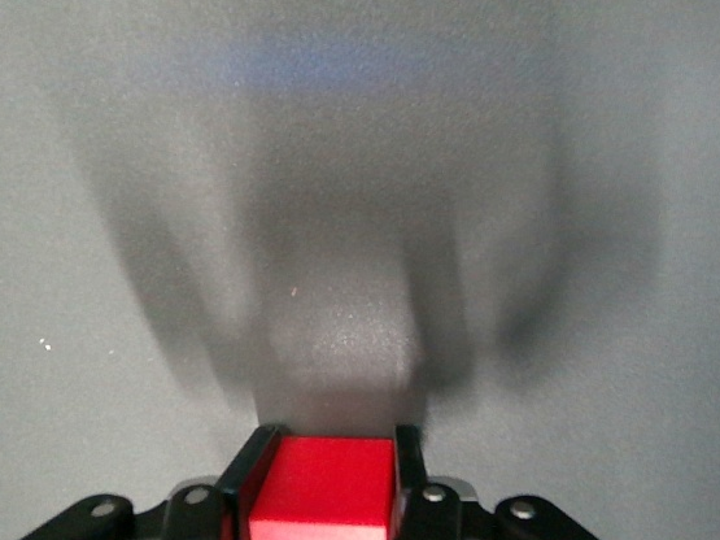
**Which is closest to the camera between pixel (427,523) and pixel (353,396)?
1. pixel (427,523)
2. pixel (353,396)**
1. pixel (427,523)

**Which is closest to the camera between pixel (498,51) and pixel (380,364)?
1. pixel (498,51)
2. pixel (380,364)**
1. pixel (498,51)

**Which is closest to the camera between pixel (463,412) and pixel (130,3)?
1. pixel (130,3)
2. pixel (463,412)**
1. pixel (130,3)

**What distance separates the red cube at (324,499) from the camera?
1. 48.8 cm
2. 12.4 cm
3. 6.3 cm
4. 24.6 cm**
2. 12.4 cm

**What's the camera depth reading for pixel (327,273)?
1. 13.2 cm
2. 27.7 cm**
1. 13.2 cm

**What's the as-the-crow-flies distance from the red cube at (324,499) to pixel (353,396)?
1. 3.1 cm
2. 1.9 cm
3. 0.7 cm
4. 1.2 cm**
1. 3.1 cm

